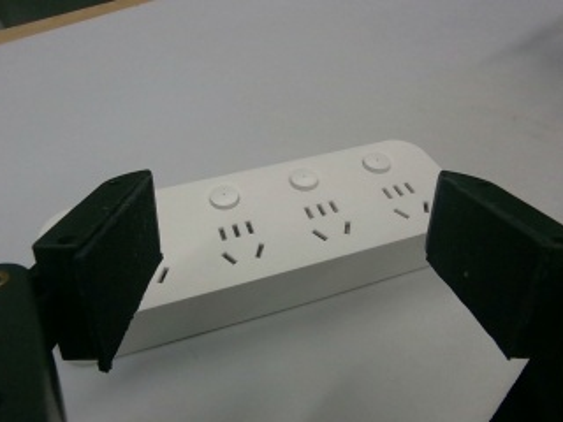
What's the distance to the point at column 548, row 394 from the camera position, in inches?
6.1
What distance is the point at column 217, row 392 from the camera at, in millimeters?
154
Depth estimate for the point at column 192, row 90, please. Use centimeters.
32.5
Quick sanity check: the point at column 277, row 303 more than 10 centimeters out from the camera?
yes
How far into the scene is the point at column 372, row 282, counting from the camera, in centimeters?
18.9
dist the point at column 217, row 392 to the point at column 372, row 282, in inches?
3.5
